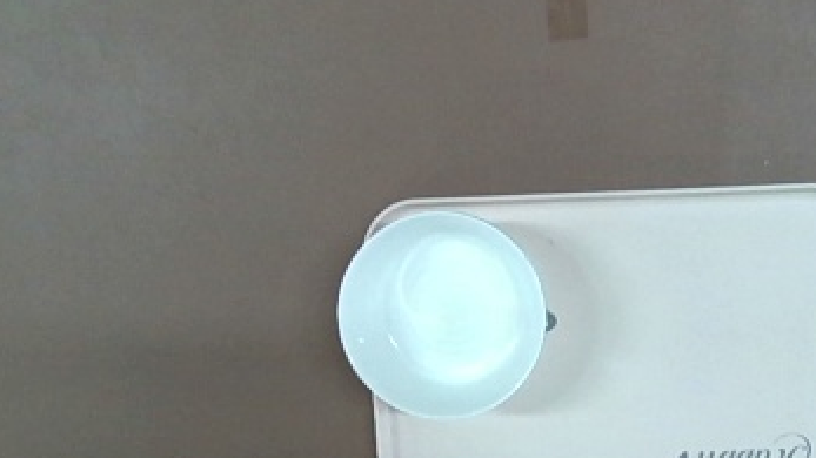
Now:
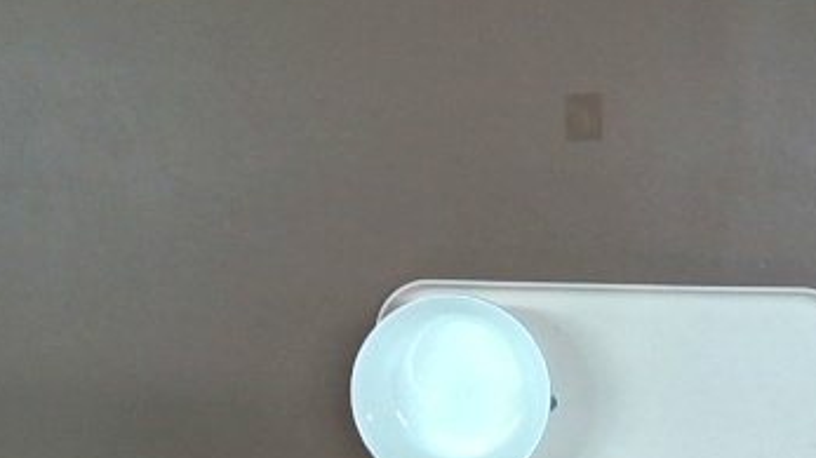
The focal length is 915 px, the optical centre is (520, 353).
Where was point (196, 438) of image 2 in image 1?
[190, 377]
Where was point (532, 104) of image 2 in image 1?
[512, 3]
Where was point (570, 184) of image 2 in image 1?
[557, 87]
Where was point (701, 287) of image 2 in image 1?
[702, 189]
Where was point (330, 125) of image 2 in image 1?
[300, 41]
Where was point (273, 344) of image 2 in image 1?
[260, 276]
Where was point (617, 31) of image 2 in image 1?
out of view
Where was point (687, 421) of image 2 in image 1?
[694, 332]
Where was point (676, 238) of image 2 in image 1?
[672, 138]
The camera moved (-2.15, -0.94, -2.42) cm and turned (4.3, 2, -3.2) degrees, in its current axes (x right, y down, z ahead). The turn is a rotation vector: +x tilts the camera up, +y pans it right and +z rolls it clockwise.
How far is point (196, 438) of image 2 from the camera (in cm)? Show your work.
Same point in image 1: (190, 377)
Lens distortion: small
Corrected for the turn = (190, 377) rotated by (-4.3, -2, 3.2) degrees = (149, 427)
Shift in x = 149 - 196 = -47 px
Pixels from centre = 149 - 520 = -371 px
Depth = (focal length * move right - pixels from centre * move ahead) / shift = (915 * (-2.15) - (-371) * (-2.42)) / (-47) = (-1967.25 - 897.82) / (-47) = -2865.07 / (-47) = 61.0 cm
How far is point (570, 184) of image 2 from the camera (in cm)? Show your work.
Same point in image 1: (557, 87)
Lens distortion: small
Corrected for the turn = (557, 87) rotated by (-4.3, -2, 3.2) degrees = (537, 162)
Shift in x = 537 - 570 = -33 px
Pixels from centre = 537 - 520 = 17 px
Depth = (focal length * move right - pixels from centre * move ahead) / shift = (915 * (-2.15) - 17 * (-2.42)) / (-33) = (-1967.25 - (-41.14)) / (-33) = -1926.11 / (-33) = 58.4 cm
